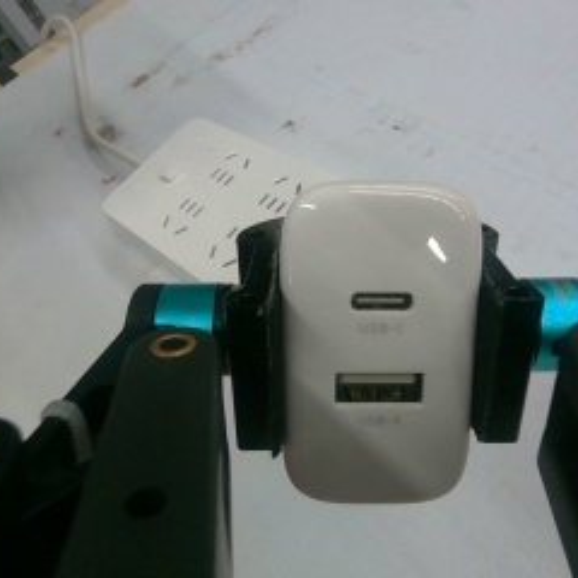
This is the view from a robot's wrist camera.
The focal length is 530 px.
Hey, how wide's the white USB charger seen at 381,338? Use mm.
34 mm

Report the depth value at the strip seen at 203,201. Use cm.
29.3 cm

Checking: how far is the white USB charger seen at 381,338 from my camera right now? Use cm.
9.3 cm

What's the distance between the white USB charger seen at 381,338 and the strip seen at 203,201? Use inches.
8.7 in

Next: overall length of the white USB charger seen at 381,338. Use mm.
59 mm

